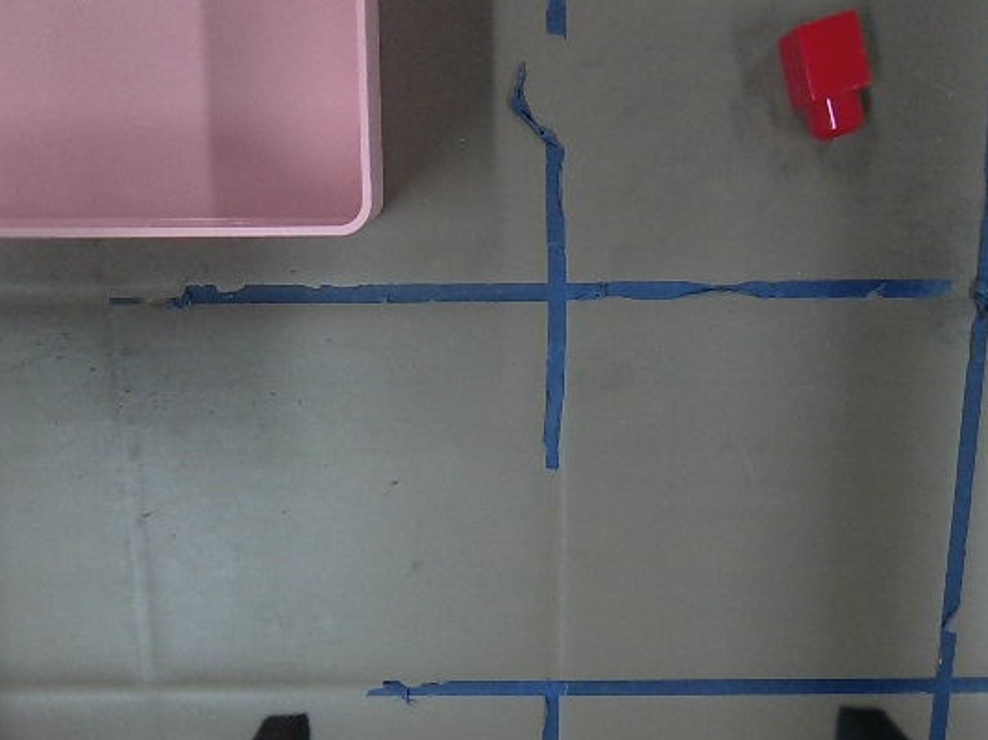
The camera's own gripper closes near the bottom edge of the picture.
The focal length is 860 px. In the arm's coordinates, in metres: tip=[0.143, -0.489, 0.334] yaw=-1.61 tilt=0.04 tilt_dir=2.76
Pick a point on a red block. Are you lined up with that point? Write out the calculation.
Red block: at (826, 73)
Going straight down, the gripper lands at: (535, 446)
Error right in the image: about 0.146 m
Error up in the image: about 0.195 m
Image right, in the arm's axes = (cos(yaw), sin(yaw)) = (cos(-1.61), sin(-1.61)) = (-0.039, -0.999)
Image up, in the arm's axes = (-sin(yaw), cos(yaw)) = (0.999, -0.039)
Move = error right * image right + error up * image up = 0.146 * (-0.039, -0.999) + 0.195 * (0.999, -0.039) = (0.189, -0.153) m
New position = tip + move = (0.143, -0.489) + (0.189, -0.153) = (0.332, -0.642) m
Distance to move = sqrt(0.189^2 + (-0.153)^2) = 0.243 m
Lined up (within 0.02 m)? 0.243 >= 0.02, so no
